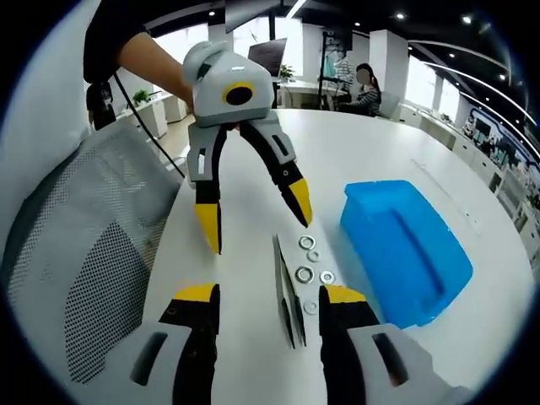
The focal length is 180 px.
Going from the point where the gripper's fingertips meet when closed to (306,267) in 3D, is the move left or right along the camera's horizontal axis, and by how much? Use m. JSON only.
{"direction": "right", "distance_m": 0.032}

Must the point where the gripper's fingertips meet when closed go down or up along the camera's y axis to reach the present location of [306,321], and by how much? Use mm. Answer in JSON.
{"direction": "down", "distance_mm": 39}

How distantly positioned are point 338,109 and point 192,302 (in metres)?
2.428

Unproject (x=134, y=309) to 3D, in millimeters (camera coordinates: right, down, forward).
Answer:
(-158, 120, 135)

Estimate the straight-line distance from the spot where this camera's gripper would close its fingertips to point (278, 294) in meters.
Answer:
0.032

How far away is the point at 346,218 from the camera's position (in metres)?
0.198

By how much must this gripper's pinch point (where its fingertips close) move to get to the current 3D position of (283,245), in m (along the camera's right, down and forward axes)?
(0.009, -0.018, 0.066)

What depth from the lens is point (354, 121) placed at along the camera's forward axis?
60.2 cm

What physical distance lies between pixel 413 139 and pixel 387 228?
2.109 ft

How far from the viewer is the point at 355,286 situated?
5.97 inches

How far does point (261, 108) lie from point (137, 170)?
20.3cm

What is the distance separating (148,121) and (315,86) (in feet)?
9.335

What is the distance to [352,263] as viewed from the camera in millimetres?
172

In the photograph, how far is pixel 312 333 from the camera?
0.121 m

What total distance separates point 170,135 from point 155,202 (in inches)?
131.97

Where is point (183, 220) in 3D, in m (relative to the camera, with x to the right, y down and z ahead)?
(-0.116, 0.019, 0.217)

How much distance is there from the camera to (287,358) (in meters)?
0.105

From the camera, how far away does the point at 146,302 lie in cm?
13.0

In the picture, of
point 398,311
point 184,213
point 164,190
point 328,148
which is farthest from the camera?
point 328,148

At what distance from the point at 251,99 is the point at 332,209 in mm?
173

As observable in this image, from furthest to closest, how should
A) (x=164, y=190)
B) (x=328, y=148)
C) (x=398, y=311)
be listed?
(x=328, y=148), (x=164, y=190), (x=398, y=311)

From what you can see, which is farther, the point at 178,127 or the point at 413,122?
the point at 178,127

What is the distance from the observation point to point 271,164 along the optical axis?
0.185m

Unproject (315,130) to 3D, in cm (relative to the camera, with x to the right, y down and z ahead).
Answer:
(13.0, -22.2, 47.9)

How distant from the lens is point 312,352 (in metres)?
0.108

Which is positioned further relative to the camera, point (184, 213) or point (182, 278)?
point (184, 213)
